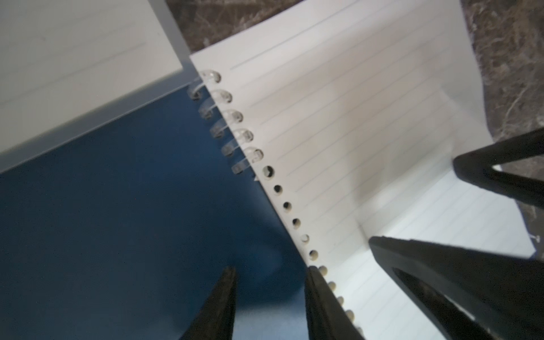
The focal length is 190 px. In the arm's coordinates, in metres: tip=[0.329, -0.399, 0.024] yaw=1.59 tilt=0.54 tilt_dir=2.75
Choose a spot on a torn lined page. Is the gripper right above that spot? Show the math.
Torn lined page: at (352, 80)
Going straight down, the gripper lands at: (268, 274)
Error right in the image ≈ 0.048 m
Error up in the image ≈ 0.096 m
Image right, in the arm's axes = (cos(yaw), sin(yaw)) = (cos(1.59), sin(1.59)) = (-0.019, 1.000)
Image up, in the arm's axes = (-sin(yaw), cos(yaw)) = (-1.000, -0.019)
Move = error right × image right + error up × image up = 0.048 × (-0.019, 1.000) + 0.096 × (-1.000, -0.019) = (-0.097, 0.046) m
New position = tip + move = (0.329, -0.399) + (-0.097, 0.046) = (0.232, -0.353) m
Distance to move = √((-0.097)² + 0.046²) = 0.107 m
Lined up (within 0.02 m)? 0.107 ≥ 0.02, so no
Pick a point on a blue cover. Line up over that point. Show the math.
Blue cover: at (129, 214)
Going straight down, the gripper lands at: (268, 274)
Error right in the image ≈ -0.063 m
Error up in the image ≈ 0.031 m
Image right, in the arm's axes = (cos(yaw), sin(yaw)) = (cos(1.59), sin(1.59)) = (-0.019, 1.000)
Image up, in the arm's axes = (-sin(yaw), cos(yaw)) = (-1.000, -0.019)
Move = error right × image right + error up × image up = -0.063 × (-0.019, 1.000) + 0.031 × (-1.000, -0.019) = (-0.030, -0.064) m
New position = tip + move = (0.329, -0.399) + (-0.030, -0.064) = (0.299, -0.463) m
Distance to move = √((-0.030)² + (-0.064)²) = 0.071 m
Already lined up (within 0.02 m)? 0.071 ≥ 0.02, so no
